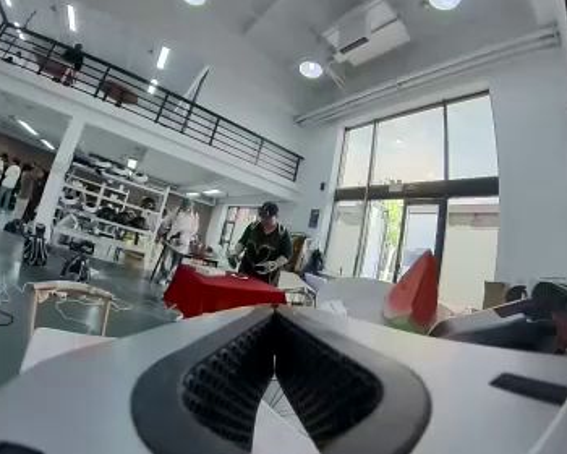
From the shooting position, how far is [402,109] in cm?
462.3

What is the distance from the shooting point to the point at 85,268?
2.341 meters

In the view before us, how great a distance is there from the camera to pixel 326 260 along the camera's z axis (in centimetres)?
553.2

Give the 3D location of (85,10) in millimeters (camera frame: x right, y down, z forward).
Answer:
(-4924, -5124, 3571)

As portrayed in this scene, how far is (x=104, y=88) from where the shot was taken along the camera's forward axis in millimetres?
3751

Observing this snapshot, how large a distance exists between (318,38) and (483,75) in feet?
11.689

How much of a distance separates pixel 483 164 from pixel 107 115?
6.608 m

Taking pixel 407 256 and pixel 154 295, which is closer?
pixel 154 295

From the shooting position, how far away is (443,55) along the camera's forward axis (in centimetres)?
353.9

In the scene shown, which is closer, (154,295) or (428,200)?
(154,295)

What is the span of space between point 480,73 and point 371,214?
340.7 cm

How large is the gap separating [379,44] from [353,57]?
610 millimetres

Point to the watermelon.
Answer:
(413,292)

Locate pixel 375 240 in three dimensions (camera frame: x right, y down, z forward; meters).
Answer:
(1.815, 0.301, 4.826)

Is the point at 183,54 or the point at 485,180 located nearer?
the point at 485,180

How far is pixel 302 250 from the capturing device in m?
5.328

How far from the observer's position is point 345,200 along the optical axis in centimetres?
543.9

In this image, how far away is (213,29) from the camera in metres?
4.632
